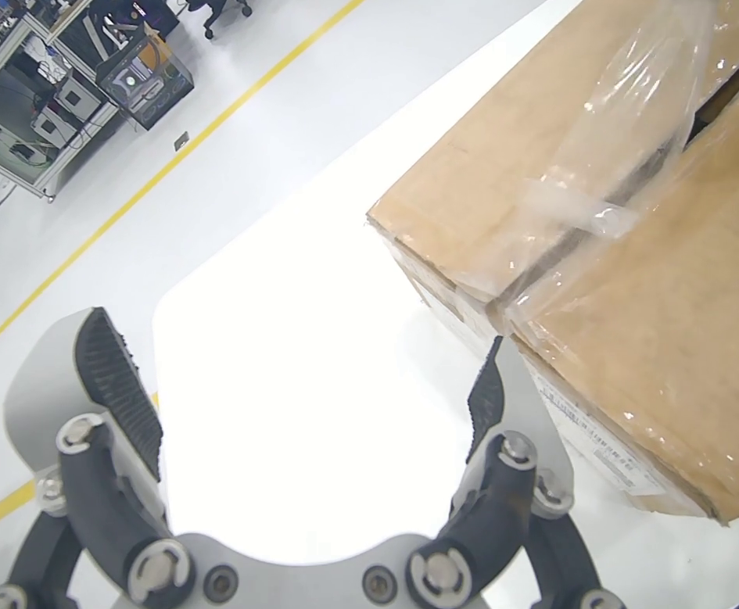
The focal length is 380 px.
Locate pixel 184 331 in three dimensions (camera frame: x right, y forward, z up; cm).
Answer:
(-28.8, 54.7, -4.2)

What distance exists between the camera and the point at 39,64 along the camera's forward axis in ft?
8.150

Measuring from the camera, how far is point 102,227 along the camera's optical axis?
2.256m

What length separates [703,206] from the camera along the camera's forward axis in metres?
0.194

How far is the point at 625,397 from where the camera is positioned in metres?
0.171

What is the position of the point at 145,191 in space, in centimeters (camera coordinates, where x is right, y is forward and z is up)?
(-141.5, 219.8, 73.0)

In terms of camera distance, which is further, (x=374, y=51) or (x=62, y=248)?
(x=62, y=248)

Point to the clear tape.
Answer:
(656, 85)

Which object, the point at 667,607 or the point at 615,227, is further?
the point at 667,607

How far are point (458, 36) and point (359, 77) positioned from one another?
1.464 ft

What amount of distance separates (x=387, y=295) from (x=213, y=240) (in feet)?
4.929

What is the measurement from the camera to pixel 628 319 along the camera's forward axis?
18.3 cm

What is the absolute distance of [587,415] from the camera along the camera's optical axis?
0.639 feet

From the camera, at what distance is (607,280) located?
0.194 meters

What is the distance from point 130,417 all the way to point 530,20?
2.264 ft

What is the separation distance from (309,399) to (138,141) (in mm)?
3015

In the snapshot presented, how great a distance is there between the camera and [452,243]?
234 mm

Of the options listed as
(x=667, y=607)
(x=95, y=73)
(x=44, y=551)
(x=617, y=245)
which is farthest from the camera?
(x=95, y=73)
